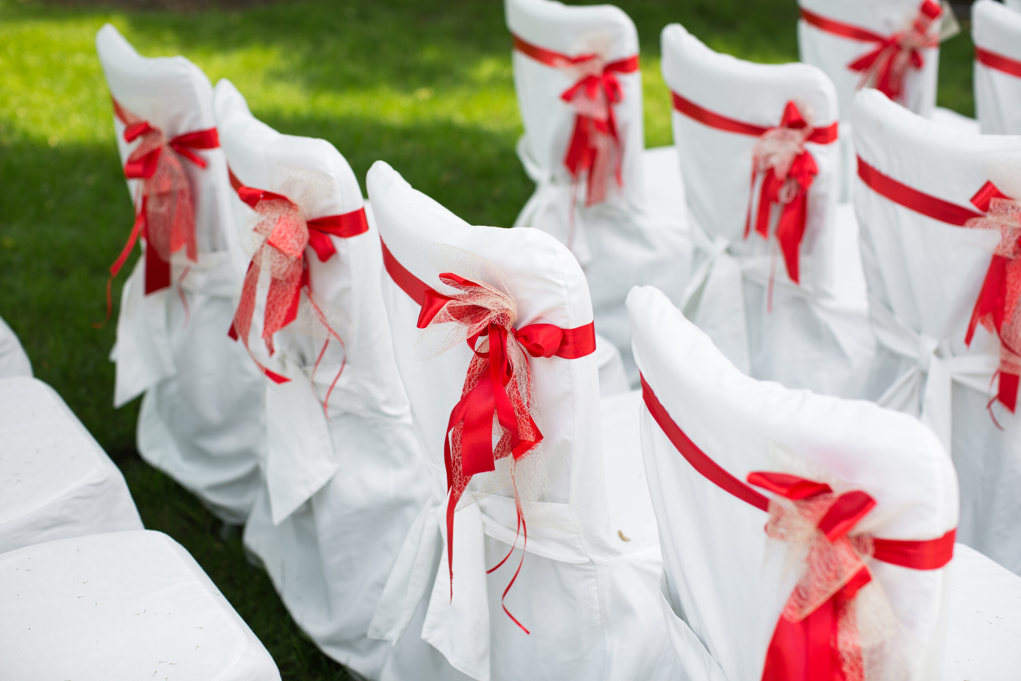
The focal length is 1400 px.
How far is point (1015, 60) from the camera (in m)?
2.591
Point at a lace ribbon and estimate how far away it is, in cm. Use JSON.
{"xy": [287, 267], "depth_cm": 203.3}
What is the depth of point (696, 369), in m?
1.570
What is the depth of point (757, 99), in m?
2.339
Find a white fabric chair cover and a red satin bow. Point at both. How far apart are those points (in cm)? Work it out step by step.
White fabric chair cover: pixel (178, 331), depth ≈ 255.6 cm
Red satin bow: pixel (159, 197), depth ≈ 238.4 cm
Gap across the image ≈ 22.6 cm
Depth gap = 255.6 - 238.4 = 17.2 cm
Distance = sqrt(gap across the image^2 + depth gap^2) = sqrt(22.6^2 + 17.2^2) = 28.4 cm
